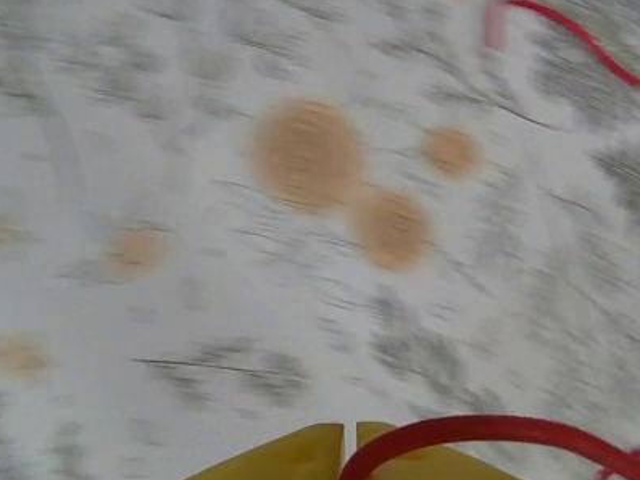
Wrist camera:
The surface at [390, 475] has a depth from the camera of 75 millimetres.
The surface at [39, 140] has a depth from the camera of 198 millimetres.
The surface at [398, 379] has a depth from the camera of 224 millimetres.
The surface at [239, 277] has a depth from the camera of 212 millimetres.
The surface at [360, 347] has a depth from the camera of 221 millimetres.
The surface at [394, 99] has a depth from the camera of 231 millimetres.
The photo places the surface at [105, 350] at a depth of 199 millimetres.
